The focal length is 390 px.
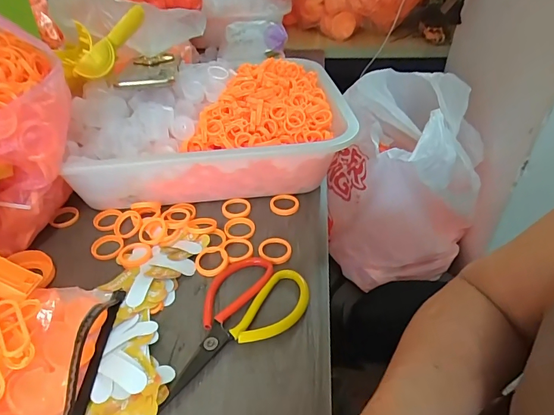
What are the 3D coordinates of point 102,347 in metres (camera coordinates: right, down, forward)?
(-0.149, 0.120, 0.322)

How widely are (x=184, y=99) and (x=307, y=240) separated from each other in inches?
9.86

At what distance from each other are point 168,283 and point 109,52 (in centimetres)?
31.2

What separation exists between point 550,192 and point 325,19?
648 millimetres

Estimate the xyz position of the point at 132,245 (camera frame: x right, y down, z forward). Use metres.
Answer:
(-0.161, 0.043, 0.423)

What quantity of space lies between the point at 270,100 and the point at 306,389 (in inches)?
13.70

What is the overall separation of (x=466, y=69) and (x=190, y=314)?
2.523 feet

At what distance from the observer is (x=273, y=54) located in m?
0.855

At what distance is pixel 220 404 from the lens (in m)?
0.288

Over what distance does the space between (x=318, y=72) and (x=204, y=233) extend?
12.18 inches

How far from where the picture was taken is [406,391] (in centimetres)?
24.4

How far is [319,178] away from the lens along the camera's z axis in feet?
1.567

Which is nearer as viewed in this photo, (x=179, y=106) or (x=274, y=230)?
(x=274, y=230)

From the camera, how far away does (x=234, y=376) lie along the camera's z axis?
12.10 inches

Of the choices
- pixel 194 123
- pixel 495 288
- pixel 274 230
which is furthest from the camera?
pixel 194 123

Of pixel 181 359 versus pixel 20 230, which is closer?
pixel 181 359

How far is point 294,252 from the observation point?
41.6 centimetres

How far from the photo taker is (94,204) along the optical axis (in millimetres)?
469

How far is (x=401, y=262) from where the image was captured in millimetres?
656

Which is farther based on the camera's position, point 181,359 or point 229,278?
point 229,278

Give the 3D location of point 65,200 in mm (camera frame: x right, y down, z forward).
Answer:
(-264, -9, 466)

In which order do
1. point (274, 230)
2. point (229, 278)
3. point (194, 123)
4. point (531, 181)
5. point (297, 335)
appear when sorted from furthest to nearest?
point (531, 181)
point (194, 123)
point (274, 230)
point (229, 278)
point (297, 335)

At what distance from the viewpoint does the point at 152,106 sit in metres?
0.465
